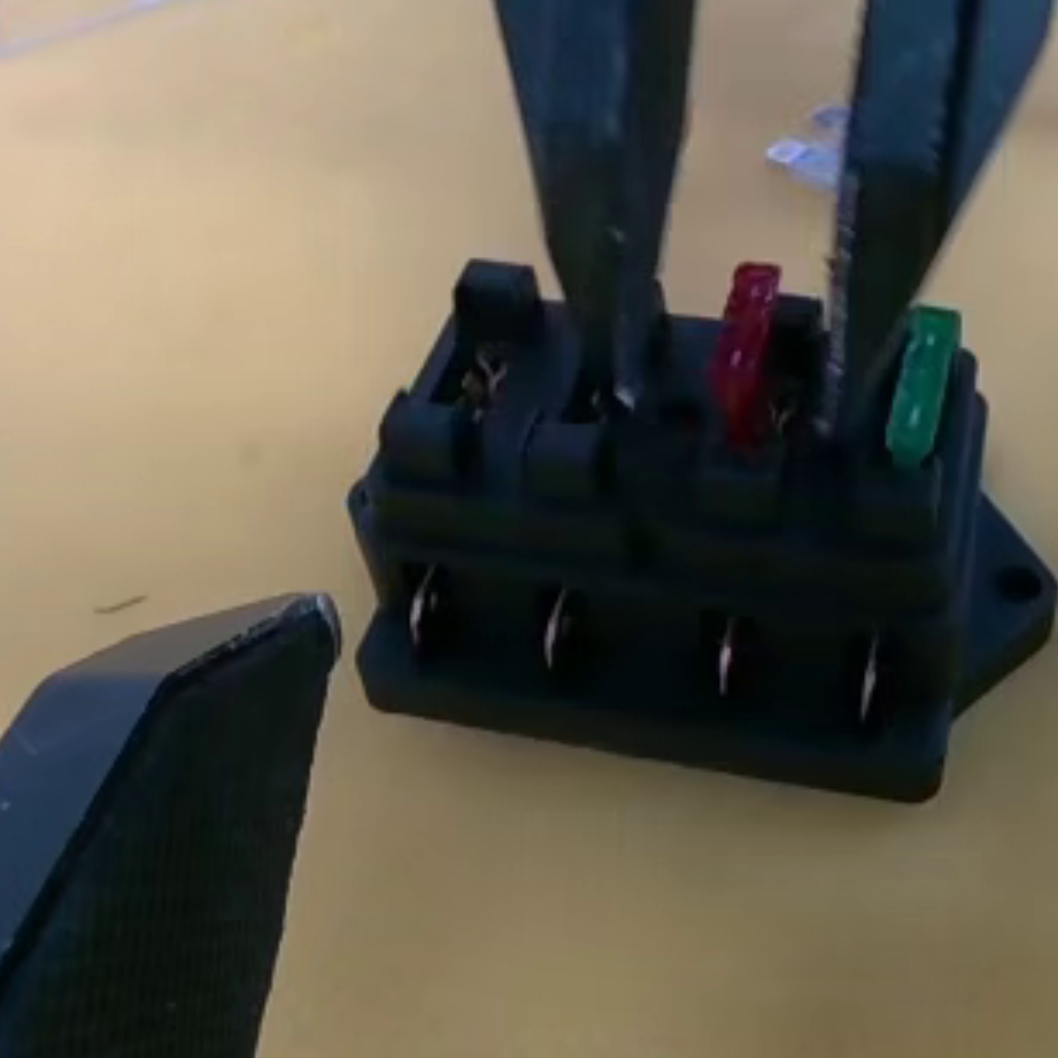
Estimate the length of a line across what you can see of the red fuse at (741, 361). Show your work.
Physical size ≈ 1.8 cm
Edge pixels: (730, 439), (755, 265)
Size in pixels = sqrt((755 - 730)^2 + (439 - 265)^2) = 176 px
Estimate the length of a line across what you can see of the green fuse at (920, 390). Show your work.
Physical size ≈ 1.6 cm
Edge pixels: (904, 467), (939, 309)
Size in pixels = sqrt((939 - 904)^2 + (467 - 309)^2) = 162 px
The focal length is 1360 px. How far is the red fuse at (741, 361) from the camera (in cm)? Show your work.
Distance from the camera = focal length * physical size / size in pixels = 1360 * 1.8 / 176 = 13.9 cm
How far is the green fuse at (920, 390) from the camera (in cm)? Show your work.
Distance from the camera = focal length * physical size / size in pixels = 1360 * 1.6 / 162 = 13.4 cm
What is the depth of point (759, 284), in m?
0.140
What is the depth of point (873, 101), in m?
0.120
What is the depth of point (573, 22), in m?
0.124
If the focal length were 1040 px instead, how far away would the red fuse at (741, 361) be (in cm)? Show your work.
Distance from the camera = focal length * physical size / size in pixels = 1040 * 1.8 / 176 = 10.6 cm
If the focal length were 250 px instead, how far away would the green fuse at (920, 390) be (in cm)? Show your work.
Distance from the camera = focal length * physical size / size in pixels = 250 * 1.6 / 162 = 2.5 cm
